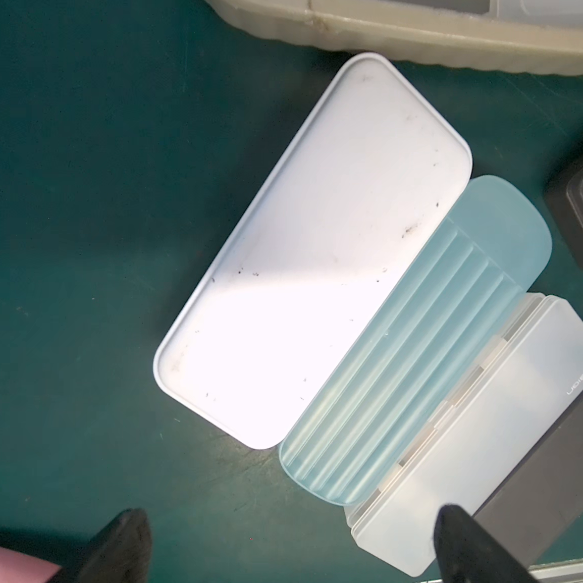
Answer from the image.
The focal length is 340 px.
Prompt: Am I, at my fingertips, closer than 3 inches to the white case at pixel x=544, y=356? Reply YES or NO.
Response: NO.

